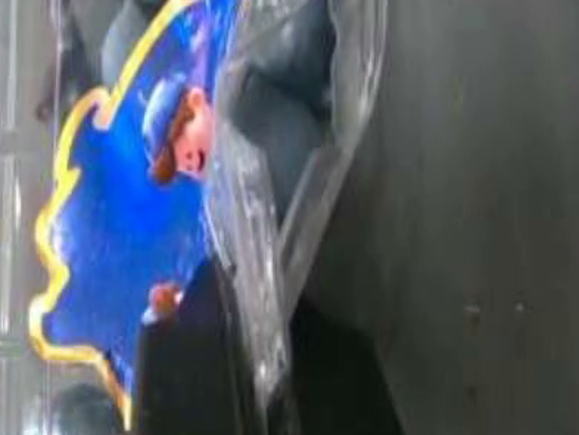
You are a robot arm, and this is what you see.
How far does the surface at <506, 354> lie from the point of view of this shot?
4.5 inches

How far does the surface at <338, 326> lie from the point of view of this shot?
4.8 inches

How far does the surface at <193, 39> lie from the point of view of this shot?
5.8 inches

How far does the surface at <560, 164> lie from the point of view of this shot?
4.5 inches

